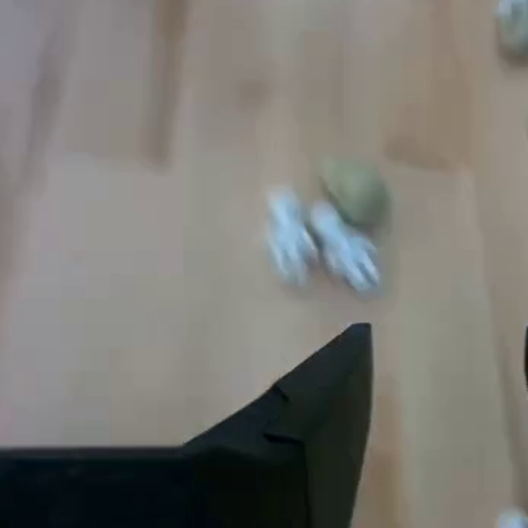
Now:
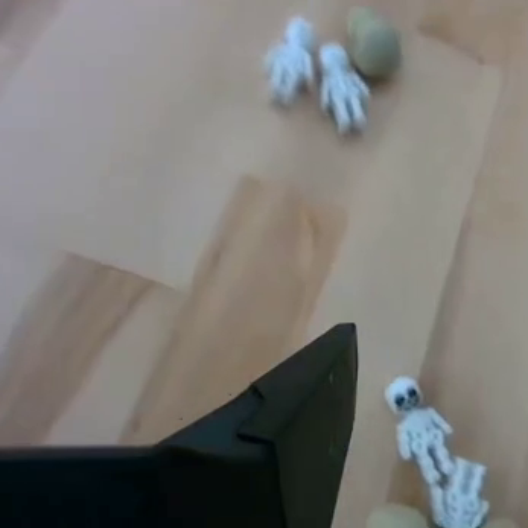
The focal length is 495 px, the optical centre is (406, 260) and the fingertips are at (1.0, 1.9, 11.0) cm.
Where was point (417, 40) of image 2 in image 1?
[389, 169]
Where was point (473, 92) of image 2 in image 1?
[454, 201]
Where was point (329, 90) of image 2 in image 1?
[337, 257]
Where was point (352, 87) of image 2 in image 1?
[358, 247]
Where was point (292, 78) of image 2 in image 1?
[297, 255]
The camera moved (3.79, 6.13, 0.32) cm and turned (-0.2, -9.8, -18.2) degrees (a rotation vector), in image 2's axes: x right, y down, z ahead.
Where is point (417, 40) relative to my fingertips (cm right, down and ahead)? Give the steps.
In image 1: (389, 169)
Lens distortion: small
Without the rotation = (389, 169) rotated by (0.2, 9.8, 18.2) degrees = (503, 179)
Parallax in y = 179 - 40 = 139 px
Pixels from centre = 179 - 260 = -81 px
Depth = (focal length · move down - pixels from centre · move ahead) / parallax = (495 · 6.13 - (-81) · 0.32) / 139 = (3034.35 - (-25.92)) / 139 = 3060.27 / 139 = 22.0 cm
Right of the camera = (x - centre x) · depth / focal length = (417 - 406) · 22.0 / 495 = 0.5 cm
Down from the camera = (y - centre y) · depth / focal length = (40 - 260) · 22.0 / 495 = -9.8 cm
From the fingertips = (right, down, depth) - fingertips = (0.5, -9.8, 22.0) - (1.0, 1.9, 11.0) = (-0.5, -11.7, 11.0) cm
Is that point where the fingertips would close? no
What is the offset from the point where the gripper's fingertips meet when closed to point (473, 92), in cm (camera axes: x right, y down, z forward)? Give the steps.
In image 1: (454, 201)
Lens distortion: small
Without the rotation = (454, 201) rotated by (0.2, 9.8, 18.2) degrees = (558, 229)
Parallax in y = 229 - 92 = 137 px
Pixels from centre = 229 - 260 = -31 px
Depth = (focal length · move down - pixels from centre · move ahead) / parallax = (495 · 6.13 - (-31) · 0.32) / 137 = (3034.35 - (-9.92)) / 137 = 3044.27 / 137 = 22.2 cm
Right of the camera = (x - centre x) · depth / focal length = (473 - 406) · 22.2 / 495 = 3.0 cm
Down from the camera = (y - centre y) · depth / focal length = (92 - 260) · 22.2 / 495 = -7.5 cm
From the fingertips = (right, down, depth) - fingertips = (3.0, -7.5, 22.2) - (1.0, 1.9, 11.0) = (2.0, -9.4, 11.2) cm
Is that point where the fingertips would close? no
